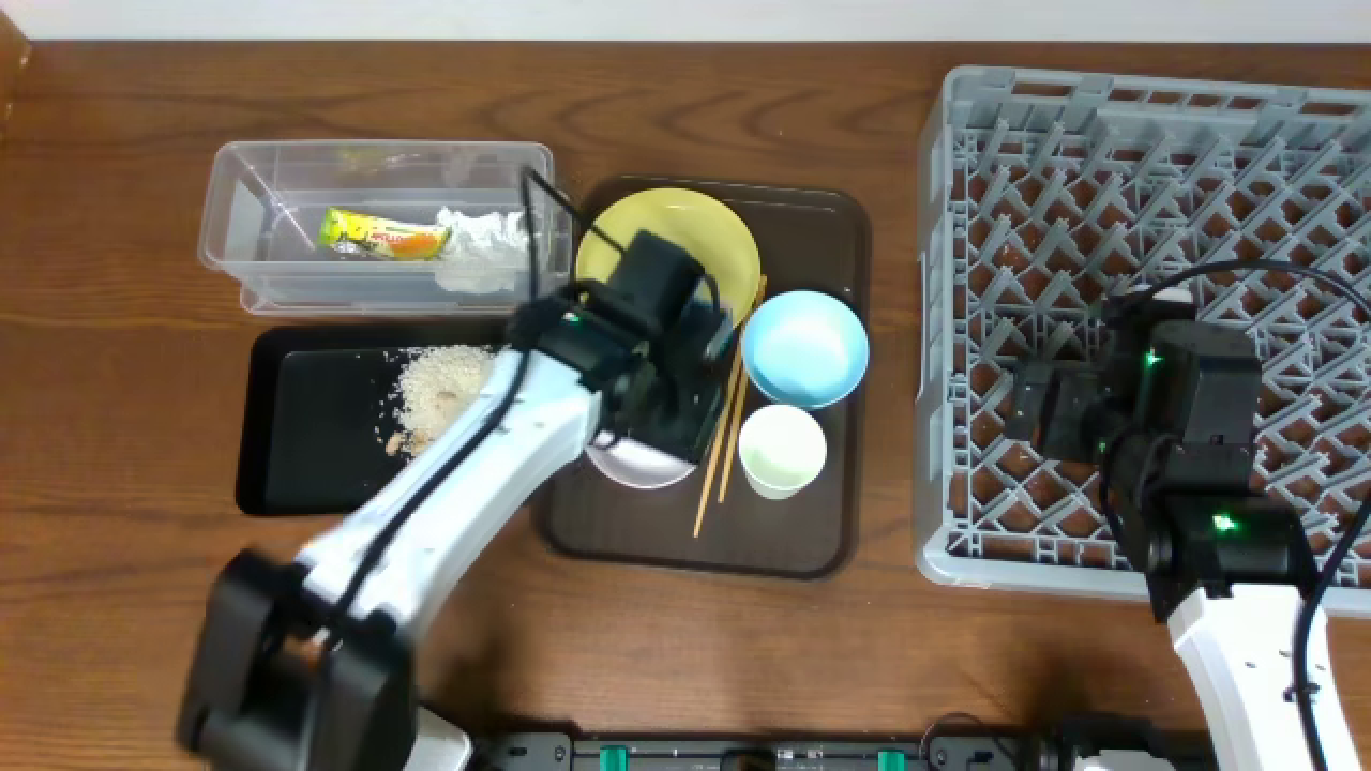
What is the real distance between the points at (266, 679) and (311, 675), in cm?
2.0
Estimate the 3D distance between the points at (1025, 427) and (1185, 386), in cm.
17.3
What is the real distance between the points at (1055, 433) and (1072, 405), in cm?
2.4
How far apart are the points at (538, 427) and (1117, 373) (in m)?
0.42
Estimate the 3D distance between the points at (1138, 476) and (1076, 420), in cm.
9.8
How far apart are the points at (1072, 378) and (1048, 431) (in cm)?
4.3
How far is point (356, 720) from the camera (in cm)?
41.5
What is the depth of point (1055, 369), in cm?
69.4
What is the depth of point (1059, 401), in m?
0.69
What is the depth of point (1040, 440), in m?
0.70
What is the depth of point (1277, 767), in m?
0.45
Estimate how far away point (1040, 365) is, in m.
0.70
